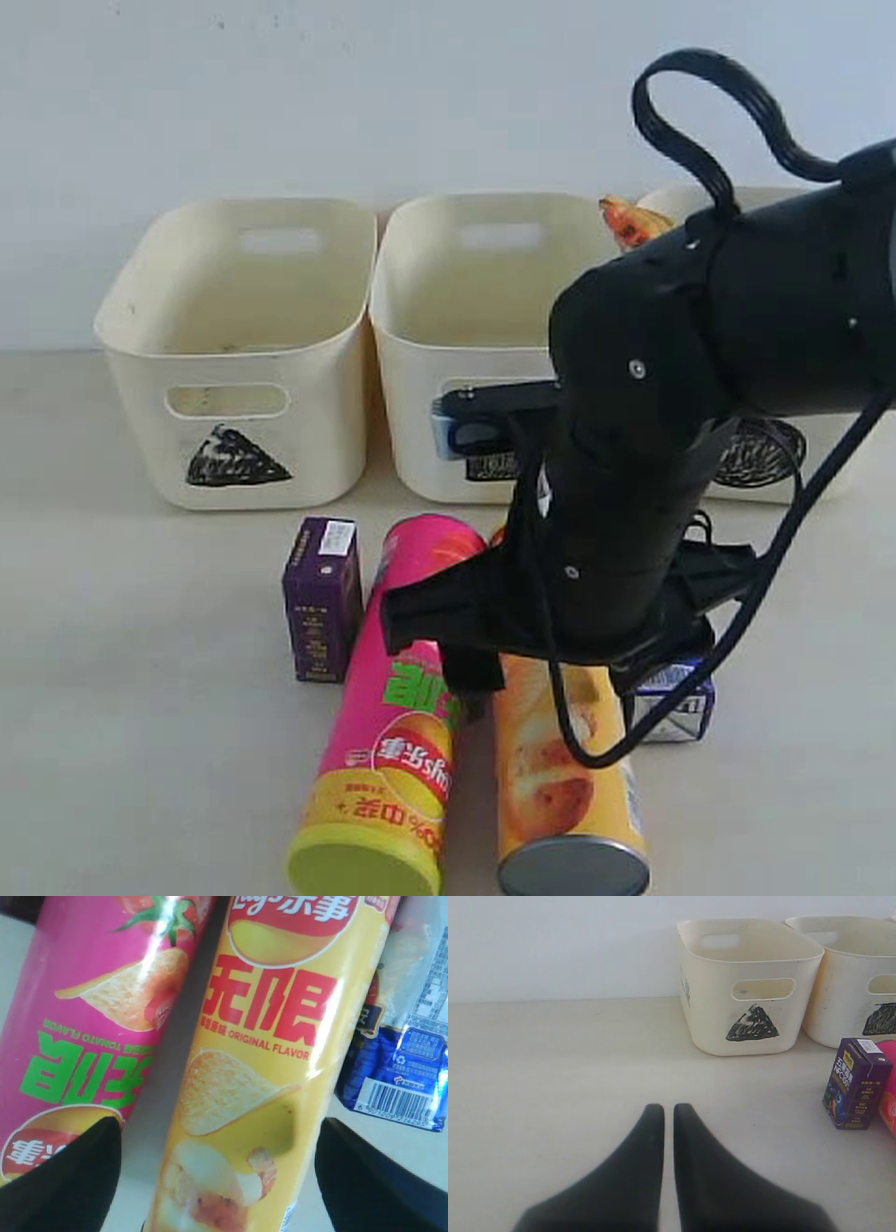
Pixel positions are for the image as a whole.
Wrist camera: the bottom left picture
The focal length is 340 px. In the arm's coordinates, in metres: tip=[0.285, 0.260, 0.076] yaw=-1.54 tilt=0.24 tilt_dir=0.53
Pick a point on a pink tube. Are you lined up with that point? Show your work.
Pink tube: pixel (106, 1001)
Where the gripper would land: (224, 1129)
Error right in the picture ≈ -0.046 m
Error up in the picture ≈ 0.046 m
Picture right, in the arm's axes = (cos(yaw), sin(yaw)) = (cos(-1.54), sin(-1.54)) = (0.031, -1.000)
Picture up, in the arm's axes = (-sin(yaw), cos(yaw)) = (1.000, 0.031)
Move = error right × picture right + error up × picture up = -0.046 × (0.031, -1.000) + 0.046 × (1.000, 0.031) = (0.045, 0.047) m
New position = tip + move = (0.285, 0.260) + (0.045, 0.047) = (0.330, 0.307) m
Length of the move = √(0.045² + 0.047²) = 0.065 m
Lined up (within 0.02 m)? 0.065 ≥ 0.02, so no
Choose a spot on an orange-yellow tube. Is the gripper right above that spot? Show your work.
Orange-yellow tube: pixel (266, 1057)
Where the gripper would land: (224, 1129)
Error right in the picture ≈ 0.015 m
Error up in the picture ≈ 0.029 m
Picture right, in the arm's axes = (cos(yaw), sin(yaw)) = (cos(-1.54), sin(-1.54)) = (0.031, -1.000)
Picture up, in the arm's axes = (-sin(yaw), cos(yaw)) = (1.000, 0.031)
Move = error right × picture right + error up × picture up = 0.015 × (0.031, -1.000) + 0.029 × (1.000, 0.031) = (0.029, -0.014) m
New position = tip + move = (0.285, 0.260) + (0.029, -0.014) = (0.314, 0.246) m
Length of the move = √(0.029² + (-0.014)²) = 0.032 m
Lined up (within 0.02 m)? 0.032 ≥ 0.02, so no
